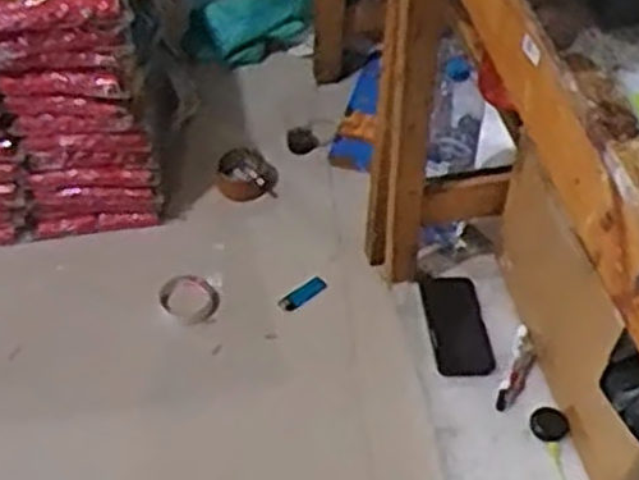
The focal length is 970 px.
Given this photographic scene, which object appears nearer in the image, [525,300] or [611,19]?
[611,19]

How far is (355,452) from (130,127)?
56.3cm

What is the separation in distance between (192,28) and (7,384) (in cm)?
71.8

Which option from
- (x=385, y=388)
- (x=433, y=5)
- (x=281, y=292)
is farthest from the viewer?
(x=281, y=292)

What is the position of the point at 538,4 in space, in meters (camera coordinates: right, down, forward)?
(0.163, -0.175, 0.729)

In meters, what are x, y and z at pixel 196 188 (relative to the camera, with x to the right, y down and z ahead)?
(-0.206, -0.085, 1.603)

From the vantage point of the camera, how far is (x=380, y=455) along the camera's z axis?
4.062ft

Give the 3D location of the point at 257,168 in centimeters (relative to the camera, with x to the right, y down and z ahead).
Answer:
(-10.2, -11.8, 158.7)

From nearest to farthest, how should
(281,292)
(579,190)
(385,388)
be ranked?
1. (579,190)
2. (385,388)
3. (281,292)

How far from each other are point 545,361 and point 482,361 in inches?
3.36

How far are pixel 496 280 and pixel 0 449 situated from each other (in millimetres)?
744

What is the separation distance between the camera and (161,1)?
5.182 feet

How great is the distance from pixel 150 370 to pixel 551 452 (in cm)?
57.1

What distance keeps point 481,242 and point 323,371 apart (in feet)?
1.394

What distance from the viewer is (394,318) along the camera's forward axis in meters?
1.399

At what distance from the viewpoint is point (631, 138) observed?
0.623 meters

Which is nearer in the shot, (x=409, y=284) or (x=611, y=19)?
(x=611, y=19)

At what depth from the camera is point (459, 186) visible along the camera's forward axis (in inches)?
54.33

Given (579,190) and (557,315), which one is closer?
(579,190)

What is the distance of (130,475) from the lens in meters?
1.206

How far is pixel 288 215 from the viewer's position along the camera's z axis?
1.603 metres

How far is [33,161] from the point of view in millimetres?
1412

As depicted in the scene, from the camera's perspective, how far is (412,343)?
4.440ft
